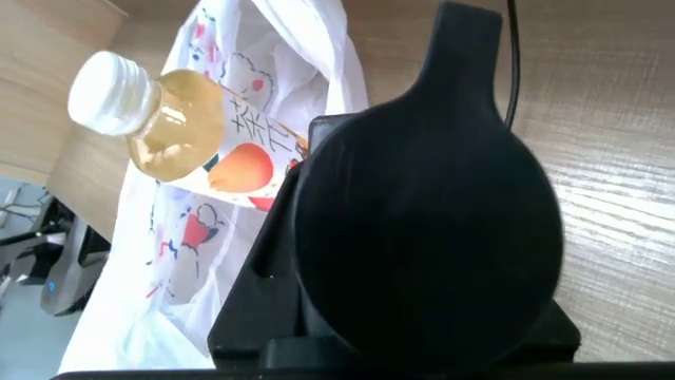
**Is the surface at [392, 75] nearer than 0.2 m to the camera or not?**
no

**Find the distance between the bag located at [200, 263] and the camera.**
0.341 m

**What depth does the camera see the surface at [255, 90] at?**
0.375 m

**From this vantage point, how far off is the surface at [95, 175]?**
0.479 m

